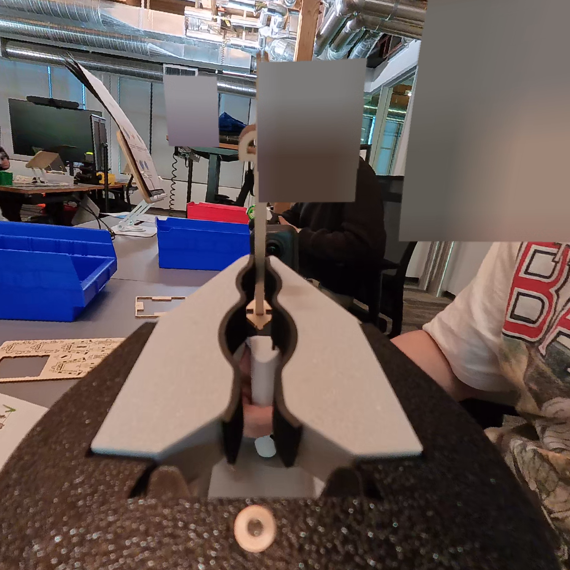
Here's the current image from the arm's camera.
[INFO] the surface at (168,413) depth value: 0.069 meters
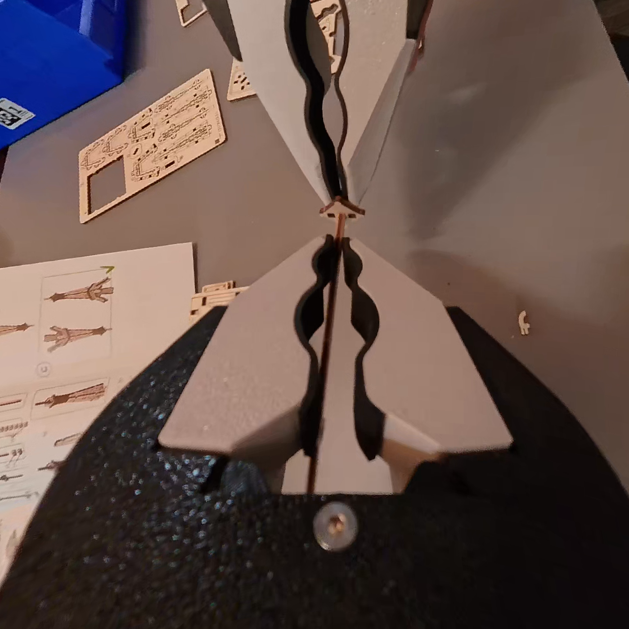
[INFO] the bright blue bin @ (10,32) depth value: 0.303 meters
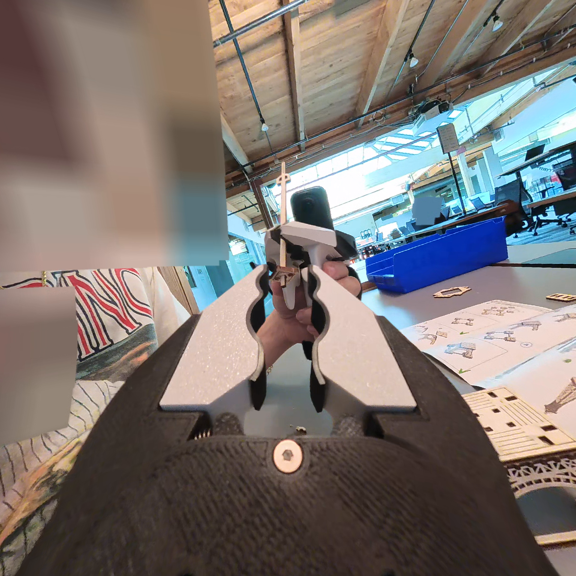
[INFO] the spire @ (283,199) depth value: 0.178 meters
